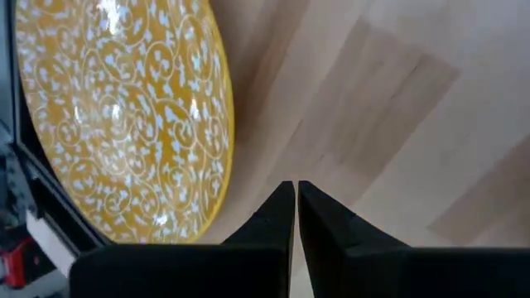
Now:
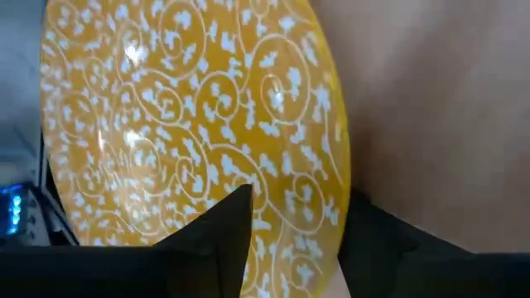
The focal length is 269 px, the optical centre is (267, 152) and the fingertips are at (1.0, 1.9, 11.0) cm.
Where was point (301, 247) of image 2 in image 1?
[214, 169]
